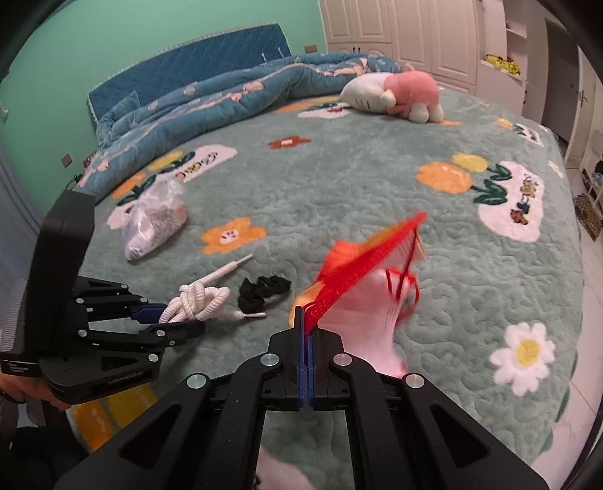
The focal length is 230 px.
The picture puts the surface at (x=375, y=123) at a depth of 44 cm.
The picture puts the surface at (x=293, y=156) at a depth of 39 cm.
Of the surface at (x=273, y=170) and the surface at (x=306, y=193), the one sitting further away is the surface at (x=273, y=170).
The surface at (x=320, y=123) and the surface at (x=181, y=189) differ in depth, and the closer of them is the surface at (x=181, y=189).
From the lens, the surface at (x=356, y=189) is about 28 cm away.
